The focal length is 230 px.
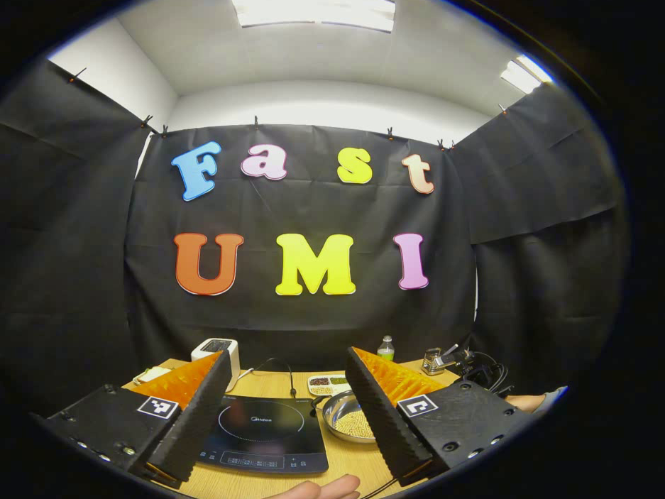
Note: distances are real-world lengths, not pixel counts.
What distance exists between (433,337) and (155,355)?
4.446ft

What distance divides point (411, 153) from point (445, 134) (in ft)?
2.99

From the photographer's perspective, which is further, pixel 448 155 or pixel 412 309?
pixel 448 155

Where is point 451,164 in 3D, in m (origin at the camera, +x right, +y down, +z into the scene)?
(0.797, -0.612, 1.232)

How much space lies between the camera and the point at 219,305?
860 mm

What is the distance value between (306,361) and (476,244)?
3.627 feet

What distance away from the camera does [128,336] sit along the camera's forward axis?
65.4 cm

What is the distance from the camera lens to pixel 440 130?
5.503 feet

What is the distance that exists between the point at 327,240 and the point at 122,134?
1.38 meters

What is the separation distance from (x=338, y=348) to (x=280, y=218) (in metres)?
0.71

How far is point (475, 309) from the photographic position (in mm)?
1042

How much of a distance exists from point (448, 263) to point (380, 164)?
2.317 feet

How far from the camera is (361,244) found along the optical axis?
3.478ft

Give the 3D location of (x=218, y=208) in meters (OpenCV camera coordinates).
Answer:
(-0.532, -0.227, 0.958)

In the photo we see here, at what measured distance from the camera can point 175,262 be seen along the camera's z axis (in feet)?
2.80

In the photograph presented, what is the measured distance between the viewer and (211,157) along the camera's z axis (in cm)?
101.0

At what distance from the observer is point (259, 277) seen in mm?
925

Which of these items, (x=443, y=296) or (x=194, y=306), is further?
(x=443, y=296)

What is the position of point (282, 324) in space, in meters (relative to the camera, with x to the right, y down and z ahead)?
(-0.205, 0.364, 0.898)

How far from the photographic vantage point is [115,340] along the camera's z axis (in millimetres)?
572

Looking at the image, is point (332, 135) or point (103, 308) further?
point (332, 135)
